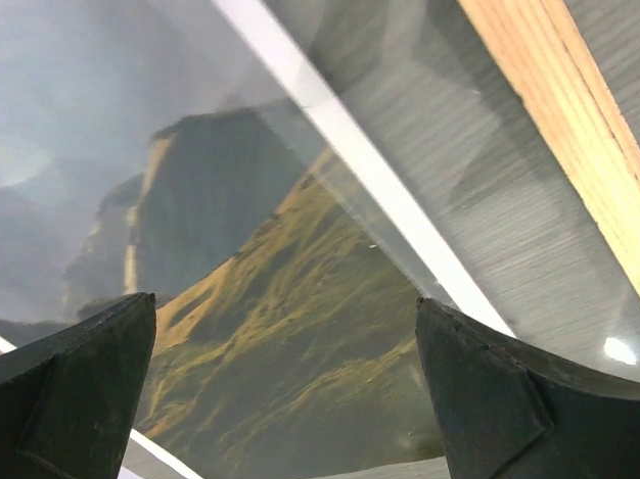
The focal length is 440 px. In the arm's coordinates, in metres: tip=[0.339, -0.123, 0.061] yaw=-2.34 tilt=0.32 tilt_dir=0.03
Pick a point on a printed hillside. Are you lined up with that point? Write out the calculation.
Printed hillside: pixel (287, 397)
Spot straight below the gripper: (312, 225)
Error right in the picture ≈ -0.013 m
Error up in the picture ≈ -0.135 m
Picture right, in the arm's axes = (cos(yaw), sin(yaw)) = (cos(-2.34), sin(-2.34)) = (-0.696, -0.718)
Picture up, in the arm's axes = (-sin(yaw), cos(yaw)) = (0.718, -0.696)
Move = error right * picture right + error up * picture up = -0.013 * (-0.696, -0.718) + (-0.135) * (0.718, -0.696) = (-0.088, 0.103) m
New position = tip + move = (0.339, -0.123) + (-0.088, 0.103) = (0.251, -0.020) m
Length of the move = sqrt((-0.088)^2 + 0.103^2) = 0.135 m
Lined up (within 0.02 m)? 0.135 >= 0.02, so no
